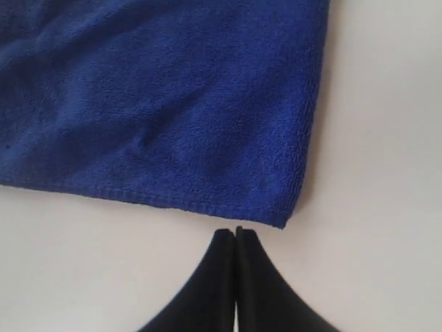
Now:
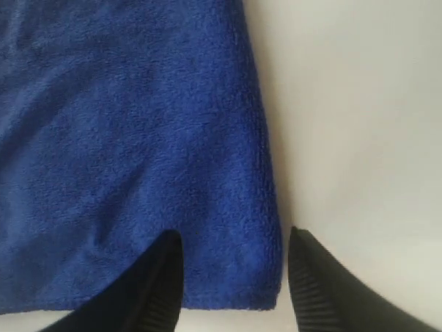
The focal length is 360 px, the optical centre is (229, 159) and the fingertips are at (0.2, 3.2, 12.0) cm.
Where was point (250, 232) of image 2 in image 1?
[280, 165]
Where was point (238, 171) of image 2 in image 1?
[285, 114]
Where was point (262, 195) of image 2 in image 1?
[299, 137]
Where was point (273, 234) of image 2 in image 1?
[299, 171]
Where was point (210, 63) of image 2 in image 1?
[291, 19]
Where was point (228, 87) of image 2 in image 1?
[301, 42]
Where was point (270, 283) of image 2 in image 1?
[287, 206]
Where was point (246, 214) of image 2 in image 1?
[281, 150]
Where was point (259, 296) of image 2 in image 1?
[276, 214]
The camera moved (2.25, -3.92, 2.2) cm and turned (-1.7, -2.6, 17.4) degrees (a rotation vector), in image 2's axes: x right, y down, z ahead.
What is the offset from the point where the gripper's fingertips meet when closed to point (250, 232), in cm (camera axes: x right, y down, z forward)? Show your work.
Match in image 1: (280, 165)
Lens distortion: small
Corrected for the turn = (280, 165) rotated by (1.7, 2.6, -17.4) degrees = (294, 136)
Disparity in y = 136 − 232 = -96 px
Pixels from centre = 136 − 159 = -23 px
Depth = (focal length × move down − pixels from centre × move ahead) ÷ disparity = (360 × (-3.92) − (-23) × 2.2) ÷ (-96) = (-1411.2 − (-50.6)) ÷ (-96) = -1360.6 ÷ (-96) = 14.2 cm
Right of the camera = (x − centre x) × depth ÷ focal length = (250 − 229) × 14.2 ÷ 360 = 0.8 cm
Down from the camera = (y − centre y) × depth ÷ focal length = (232 − 159) × 14.2 ÷ 360 = 2.9 cm
Offset = (right, down, depth) − fingertips = (0.8, 2.9, 14.2) − (0.2, 3.2, 12.0) = (0.6, -0.3, 2.2) cm
Would the fingertips close on that exact spot? no
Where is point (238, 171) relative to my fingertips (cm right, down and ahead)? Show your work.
Match in image 1: (285, 114)
Lens distortion: small
Corrected for the turn = (285, 114) rotated by (1.7, 2.6, -17.4) degrees = (284, 86)
Disparity in y = 86 − 171 = -85 px
Pixels from centre = 86 − 159 = -73 px
Depth = (focal length × move down − pixels from centre × move ahead) ÷ disparity = (360 × (-3.92) − (-73) × 2.2) ÷ (-85) = (-1411.2 − (-160.6)) ÷ (-85) = -1250.6 ÷ (-85) = 14.7 cm
Right of the camera = (x − centre x) × depth ÷ focal length = (238 − 229) × 14.7 ÷ 360 = 0.4 cm
Down from the camera = (y − centre y) × depth ÷ focal length = (171 − 159) × 14.7 ÷ 360 = 0.5 cm
Offset = (right, down, depth) − fingertips = (0.4, 0.5, 14.7) − (0.2, 3.2, 12.0) = (0.2, -2.7, 2.7) cm
Would the fingertips close on that exact spot? no
